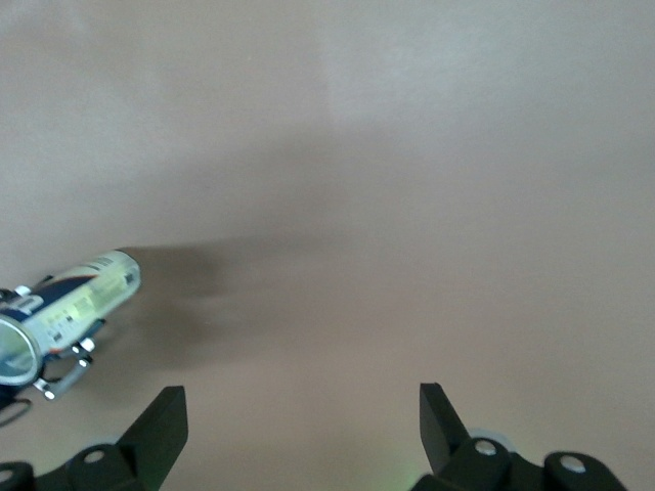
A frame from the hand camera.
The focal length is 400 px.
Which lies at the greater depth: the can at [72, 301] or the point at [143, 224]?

The point at [143, 224].

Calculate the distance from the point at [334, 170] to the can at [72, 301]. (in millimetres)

343 mm.

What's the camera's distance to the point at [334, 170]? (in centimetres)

51.4 cm.

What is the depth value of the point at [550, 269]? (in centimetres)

53.8 cm.

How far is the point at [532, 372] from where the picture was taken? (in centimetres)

59.3 cm.

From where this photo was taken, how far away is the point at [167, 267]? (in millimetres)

576 mm.

